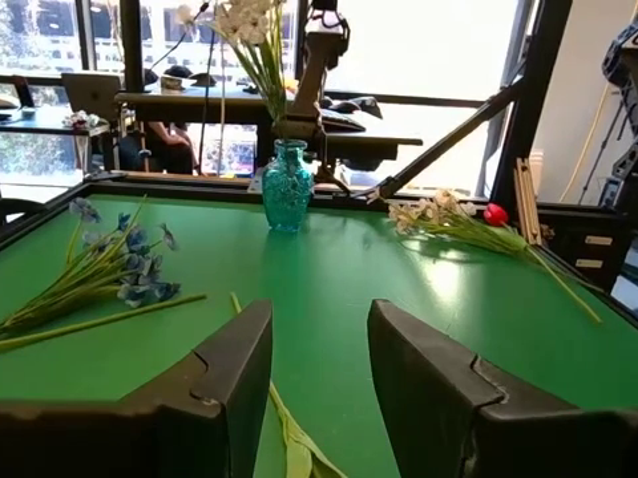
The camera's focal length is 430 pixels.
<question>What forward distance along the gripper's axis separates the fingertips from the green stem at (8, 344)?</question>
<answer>211 millimeters more.</answer>
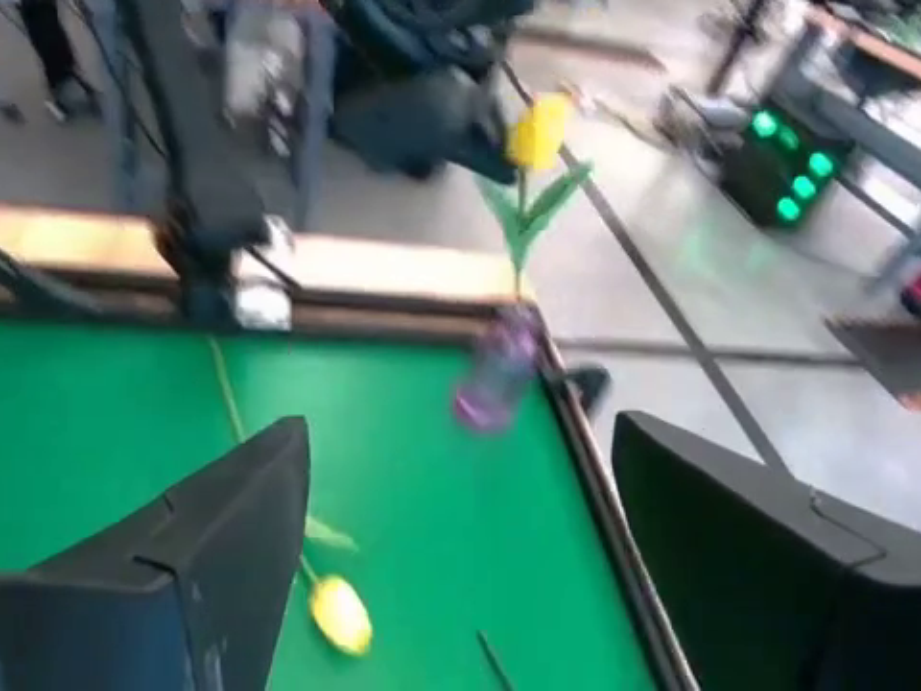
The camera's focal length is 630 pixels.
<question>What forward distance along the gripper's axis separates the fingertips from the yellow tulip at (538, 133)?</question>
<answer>333 millimeters more.</answer>
